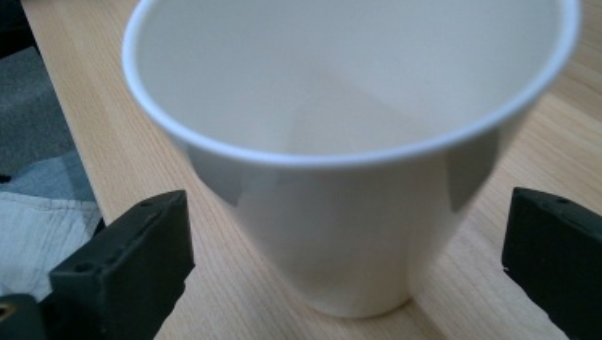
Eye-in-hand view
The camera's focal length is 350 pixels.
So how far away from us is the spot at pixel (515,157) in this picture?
15.4 centimetres.
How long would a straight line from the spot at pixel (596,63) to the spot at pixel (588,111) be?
3.7 centimetres.
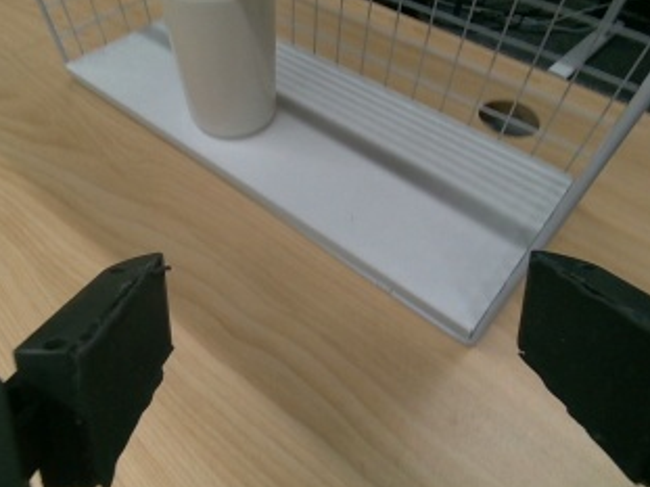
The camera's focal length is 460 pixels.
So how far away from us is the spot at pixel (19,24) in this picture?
44.4 centimetres.
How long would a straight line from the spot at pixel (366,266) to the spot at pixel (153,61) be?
26.6 centimetres.
